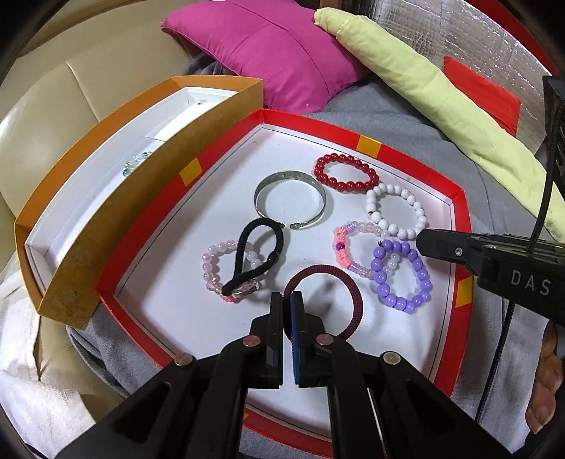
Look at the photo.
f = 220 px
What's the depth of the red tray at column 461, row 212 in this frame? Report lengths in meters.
0.170 meters.
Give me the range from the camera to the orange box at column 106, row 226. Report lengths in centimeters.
13.0 centimeters.
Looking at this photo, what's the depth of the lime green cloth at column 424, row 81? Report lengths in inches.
9.8 inches.
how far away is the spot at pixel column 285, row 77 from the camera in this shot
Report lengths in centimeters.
25.5 centimeters.
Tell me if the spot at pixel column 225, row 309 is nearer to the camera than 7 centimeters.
No.
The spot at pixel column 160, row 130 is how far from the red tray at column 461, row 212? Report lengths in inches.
15.6 inches.
